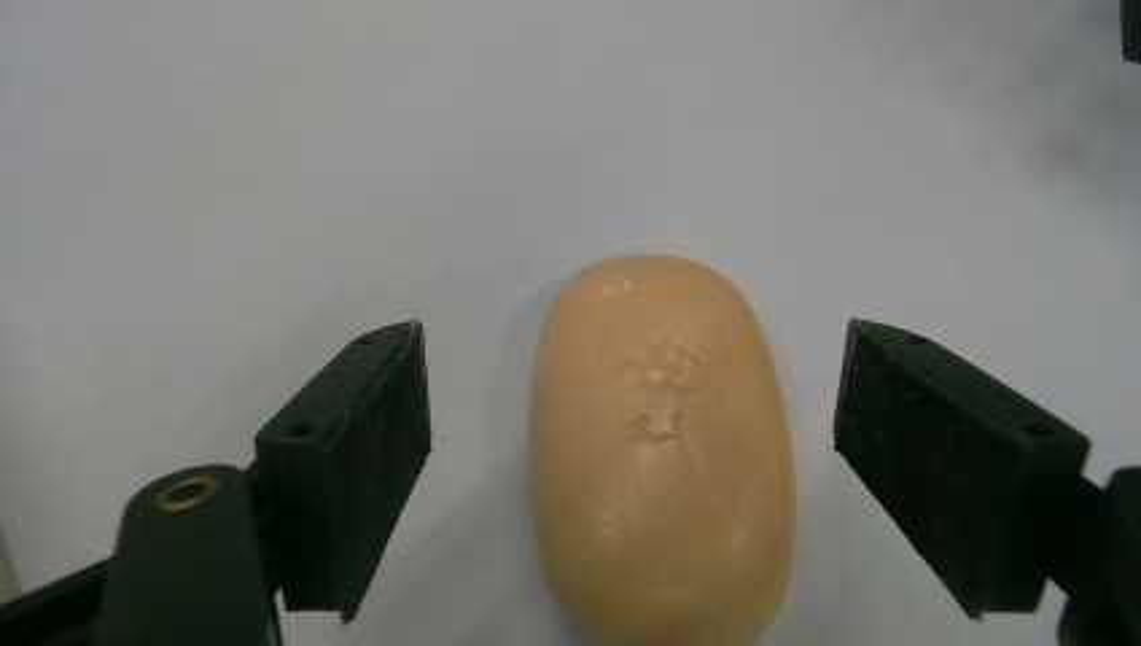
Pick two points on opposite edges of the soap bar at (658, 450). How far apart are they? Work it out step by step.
True size ≈ 5.6 cm
Endpoints: (531, 450), (789, 450)
Apparent size = 789 − 531 = 258 px
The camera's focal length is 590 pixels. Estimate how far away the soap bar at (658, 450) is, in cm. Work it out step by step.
Distance = focal length × true size ÷ apparent size = 590 × 5.6 ÷ 258 = 12.8 cm
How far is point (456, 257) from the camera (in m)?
0.175
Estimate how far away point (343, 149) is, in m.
0.196
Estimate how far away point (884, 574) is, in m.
0.132
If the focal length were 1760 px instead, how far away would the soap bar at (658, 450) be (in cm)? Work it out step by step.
Distance = focal length × true size ÷ apparent size = 1760 × 5.6 ÷ 258 = 38.2 cm
